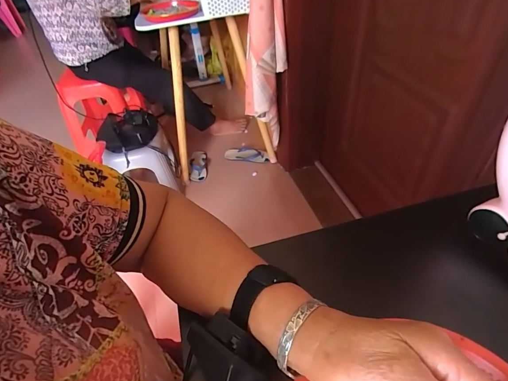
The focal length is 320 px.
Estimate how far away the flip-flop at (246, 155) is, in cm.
174.4
